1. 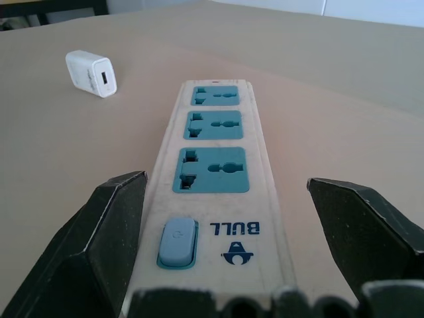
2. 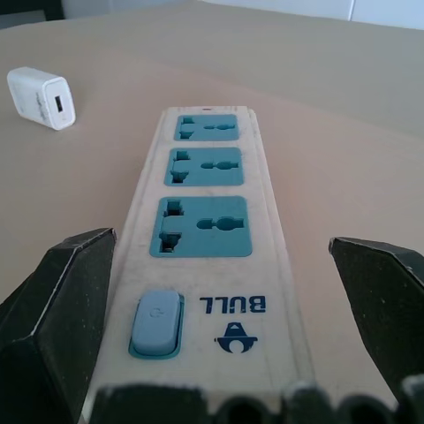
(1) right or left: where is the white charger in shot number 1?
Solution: left
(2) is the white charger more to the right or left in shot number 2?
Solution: left
